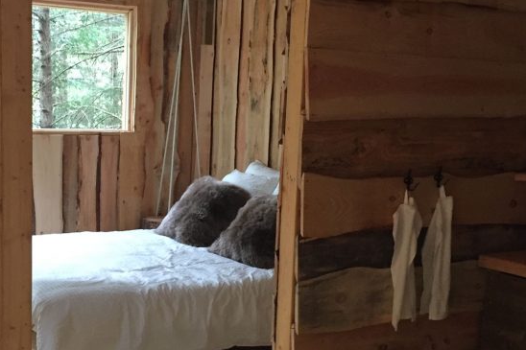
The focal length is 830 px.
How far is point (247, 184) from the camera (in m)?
5.289
